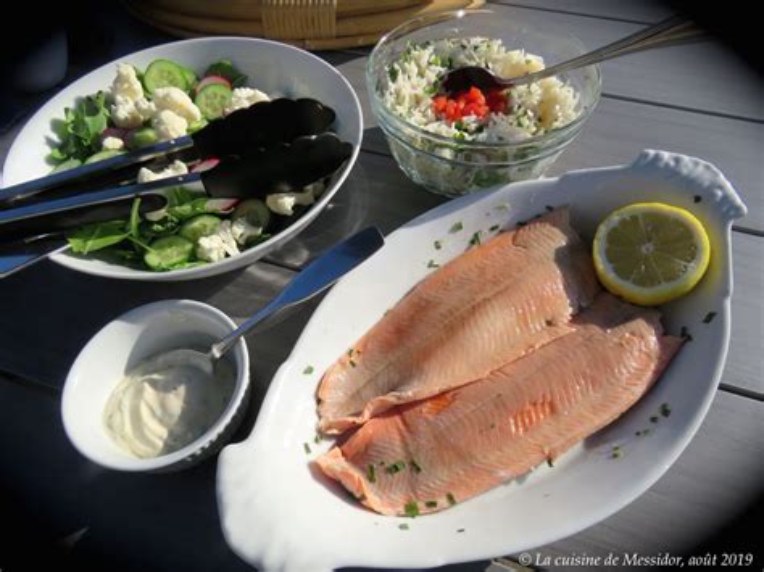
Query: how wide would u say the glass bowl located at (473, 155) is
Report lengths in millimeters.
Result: 141 millimeters wide.
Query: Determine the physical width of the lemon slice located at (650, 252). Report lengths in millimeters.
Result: I'd estimate 57 millimeters.
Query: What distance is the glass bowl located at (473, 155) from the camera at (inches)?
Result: 20 inches.
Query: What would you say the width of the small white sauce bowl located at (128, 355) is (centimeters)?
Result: 9 centimeters
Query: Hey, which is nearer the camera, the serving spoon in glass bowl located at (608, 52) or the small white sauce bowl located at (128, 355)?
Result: The small white sauce bowl is closest.
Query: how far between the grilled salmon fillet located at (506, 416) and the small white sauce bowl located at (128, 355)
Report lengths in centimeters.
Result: That's roughly 21 centimeters.
